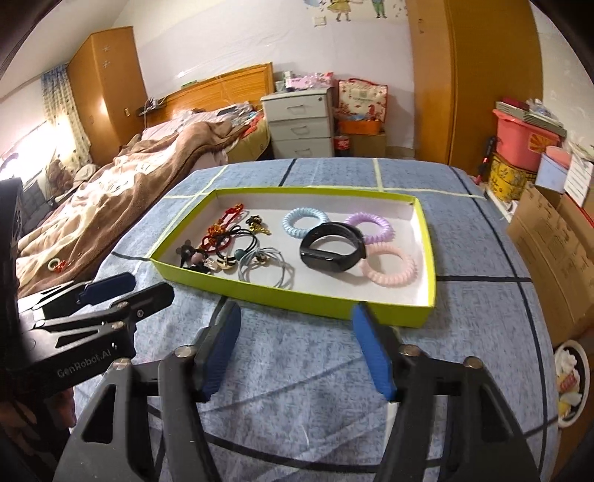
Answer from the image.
Figure out whether the spot at pixel 157,407 or the spot at pixel 143,153 is nearer the camera. Answer: The spot at pixel 157,407
the spot at pixel 238,102 vs the spot at pixel 270,358, which is further away Answer: The spot at pixel 238,102
What is the depth value of the spot at pixel 304,170? [cm] Answer: 38.6 cm
How far from the camera would you say the spot at pixel 225,217 is? [cm] Answer: 29.6 cm
